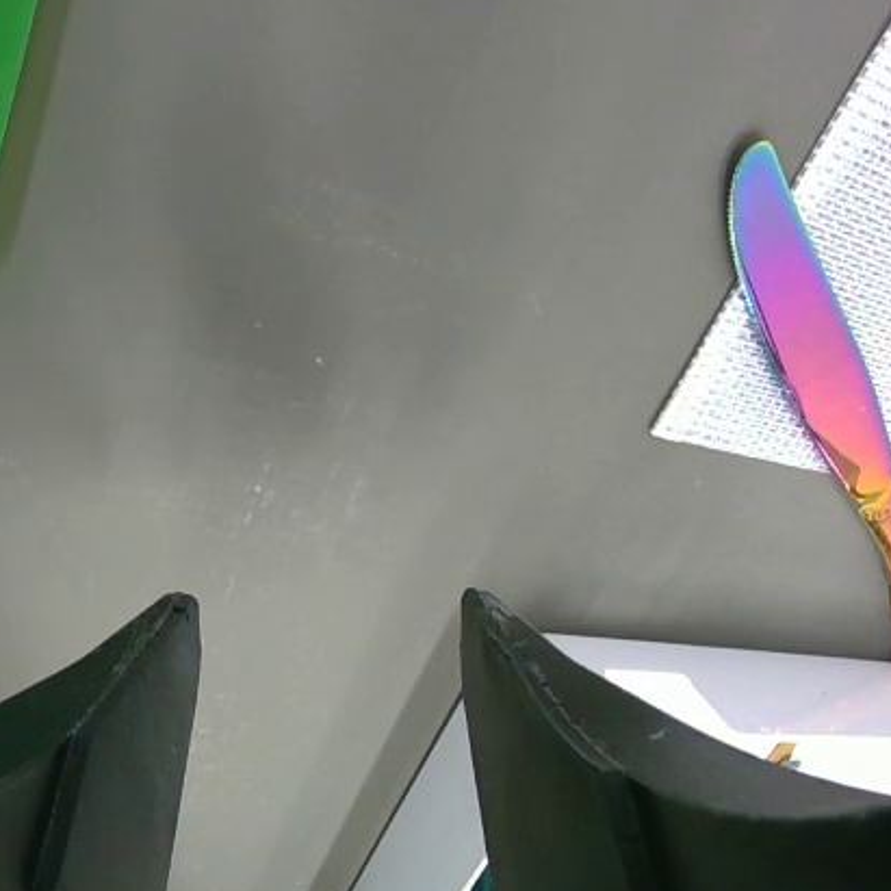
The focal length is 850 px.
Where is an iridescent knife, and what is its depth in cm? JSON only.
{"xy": [783, 282], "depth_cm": 18.3}
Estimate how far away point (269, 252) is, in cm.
15.2
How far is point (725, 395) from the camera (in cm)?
20.0
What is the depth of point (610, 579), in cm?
22.7
